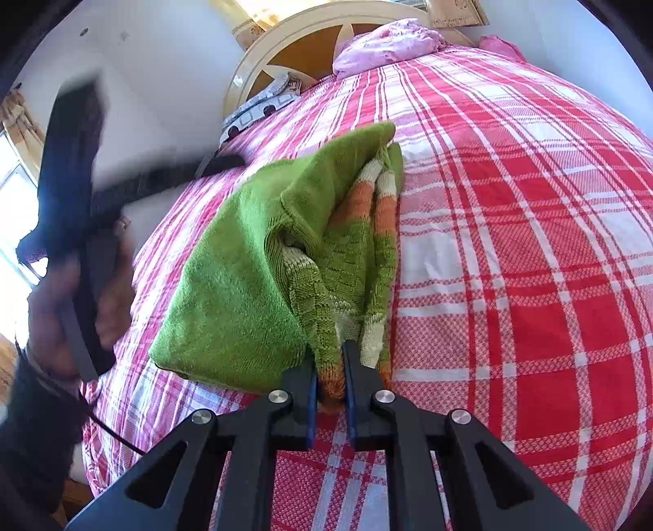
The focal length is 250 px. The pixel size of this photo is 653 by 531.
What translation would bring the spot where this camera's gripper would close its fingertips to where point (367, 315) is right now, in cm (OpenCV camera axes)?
(1.9, -1.8, 0.7)

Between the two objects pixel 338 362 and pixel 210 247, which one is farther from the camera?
pixel 210 247

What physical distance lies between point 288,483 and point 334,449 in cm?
4.0

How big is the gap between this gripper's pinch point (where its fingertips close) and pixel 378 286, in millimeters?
47

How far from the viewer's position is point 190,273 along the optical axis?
0.653 ft

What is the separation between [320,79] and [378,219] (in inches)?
65.99

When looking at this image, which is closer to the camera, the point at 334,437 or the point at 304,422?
the point at 304,422

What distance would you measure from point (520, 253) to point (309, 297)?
0.13 m

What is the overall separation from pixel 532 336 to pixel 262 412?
0.428ft

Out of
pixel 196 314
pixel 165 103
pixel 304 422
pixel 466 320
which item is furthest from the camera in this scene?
pixel 165 103

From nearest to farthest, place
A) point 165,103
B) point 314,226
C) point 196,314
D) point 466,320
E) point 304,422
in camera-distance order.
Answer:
point 304,422 < point 466,320 < point 314,226 < point 196,314 < point 165,103

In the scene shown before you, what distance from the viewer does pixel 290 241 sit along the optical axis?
0.13m

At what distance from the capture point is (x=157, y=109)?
1439 mm

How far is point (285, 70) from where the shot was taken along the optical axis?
1.21 metres

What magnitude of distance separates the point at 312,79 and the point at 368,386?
1.81m

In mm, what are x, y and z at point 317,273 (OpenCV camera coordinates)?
(-6, -3, 121)

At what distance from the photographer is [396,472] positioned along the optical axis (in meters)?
0.05

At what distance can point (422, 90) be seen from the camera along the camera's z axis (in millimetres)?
370

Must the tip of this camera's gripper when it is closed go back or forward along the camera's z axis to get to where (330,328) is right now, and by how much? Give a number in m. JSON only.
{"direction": "back", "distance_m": 0.021}

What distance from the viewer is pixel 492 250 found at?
13.5cm

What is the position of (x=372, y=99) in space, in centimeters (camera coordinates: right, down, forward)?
(9.7, -40.7, 45.0)

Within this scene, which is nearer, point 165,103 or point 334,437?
point 334,437

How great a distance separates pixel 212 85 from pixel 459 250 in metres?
2.15

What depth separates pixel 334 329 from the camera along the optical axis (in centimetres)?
10.9

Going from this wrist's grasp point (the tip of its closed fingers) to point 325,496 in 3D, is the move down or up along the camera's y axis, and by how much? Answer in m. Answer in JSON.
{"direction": "down", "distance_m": 0.083}

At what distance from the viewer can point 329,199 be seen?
161 millimetres

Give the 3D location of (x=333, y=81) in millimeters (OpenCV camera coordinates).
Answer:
(21, -1041, 1003)
